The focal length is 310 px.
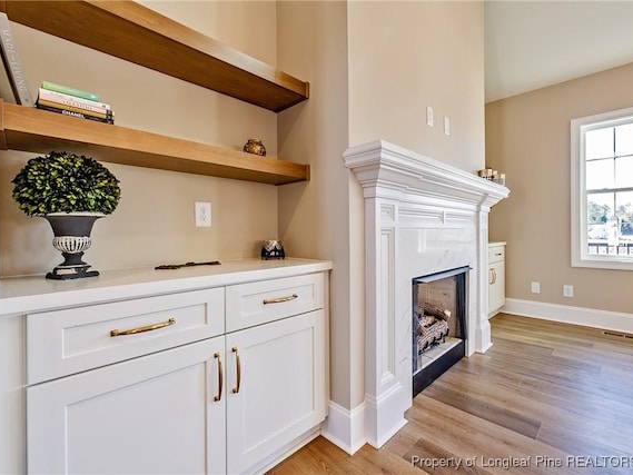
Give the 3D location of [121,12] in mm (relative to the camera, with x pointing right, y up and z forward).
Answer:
(-660, 765, 1073)

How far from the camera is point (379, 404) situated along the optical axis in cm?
145

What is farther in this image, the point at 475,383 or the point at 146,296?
the point at 475,383

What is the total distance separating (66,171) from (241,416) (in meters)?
1.04

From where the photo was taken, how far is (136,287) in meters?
0.93

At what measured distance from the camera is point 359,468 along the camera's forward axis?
1.30 meters

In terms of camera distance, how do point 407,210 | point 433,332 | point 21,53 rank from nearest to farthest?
point 21,53 < point 407,210 < point 433,332

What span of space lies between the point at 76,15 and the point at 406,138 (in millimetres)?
1525

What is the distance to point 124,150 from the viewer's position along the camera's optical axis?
1.13 metres

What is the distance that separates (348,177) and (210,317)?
0.83 metres

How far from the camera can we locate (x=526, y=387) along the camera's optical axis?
1.90m

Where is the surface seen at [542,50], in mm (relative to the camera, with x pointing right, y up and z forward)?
(2147, 1773, 2830)

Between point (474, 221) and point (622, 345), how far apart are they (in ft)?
5.60

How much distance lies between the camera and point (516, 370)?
213cm

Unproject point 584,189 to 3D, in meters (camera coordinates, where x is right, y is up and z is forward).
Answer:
(2.86, 0.51, 3.16)

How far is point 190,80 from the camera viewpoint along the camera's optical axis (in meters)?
1.49

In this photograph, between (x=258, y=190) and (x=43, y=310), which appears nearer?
(x=43, y=310)

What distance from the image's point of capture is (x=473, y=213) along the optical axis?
8.04 feet

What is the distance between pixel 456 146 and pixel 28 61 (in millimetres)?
2364

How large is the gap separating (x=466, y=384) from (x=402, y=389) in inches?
25.7

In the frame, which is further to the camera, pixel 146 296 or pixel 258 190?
pixel 258 190

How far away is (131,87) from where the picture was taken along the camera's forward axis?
1.35 meters

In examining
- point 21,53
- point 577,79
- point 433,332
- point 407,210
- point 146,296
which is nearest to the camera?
point 146,296
